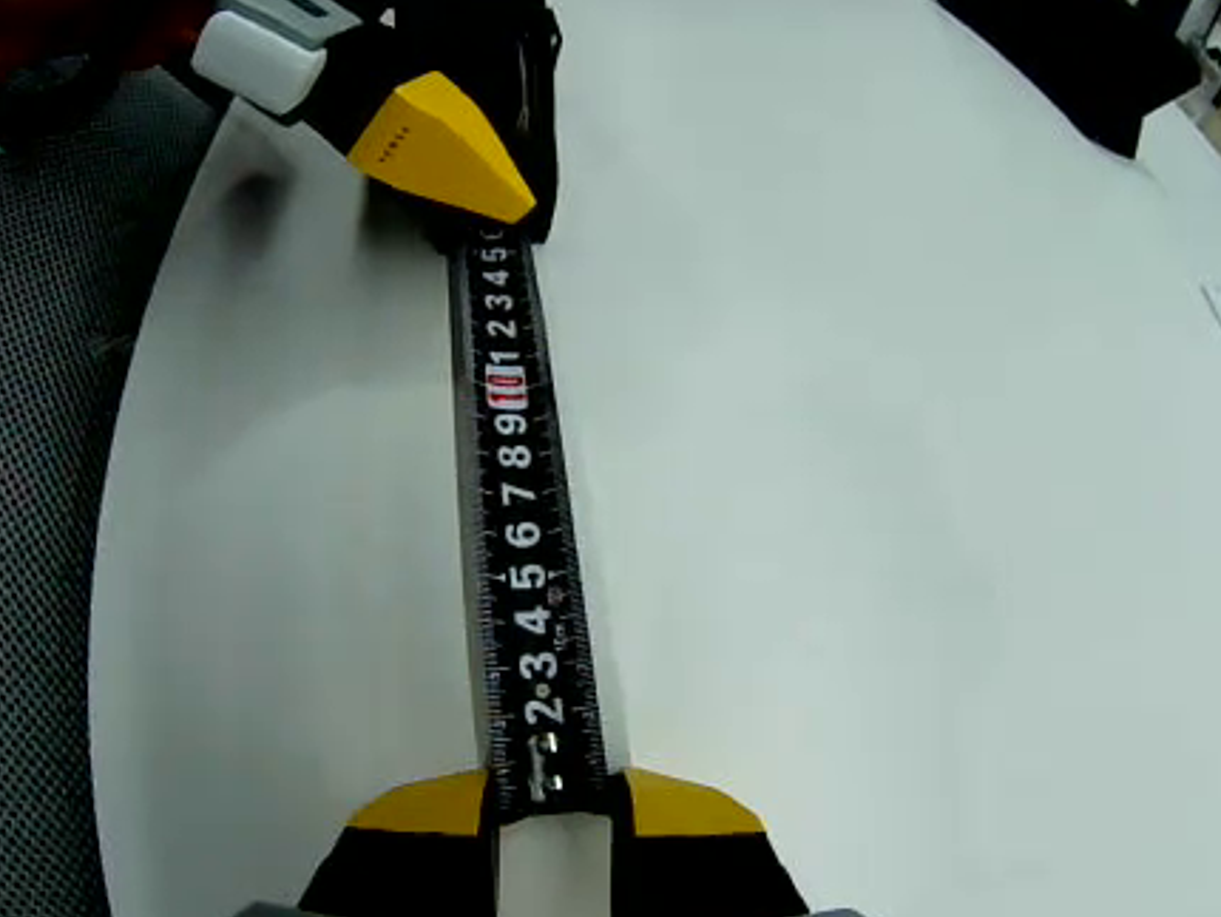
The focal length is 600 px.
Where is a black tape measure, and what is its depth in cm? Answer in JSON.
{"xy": [529, 617], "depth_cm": 12.1}
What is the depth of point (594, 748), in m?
0.109
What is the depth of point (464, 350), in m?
0.154
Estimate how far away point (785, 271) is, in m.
0.180
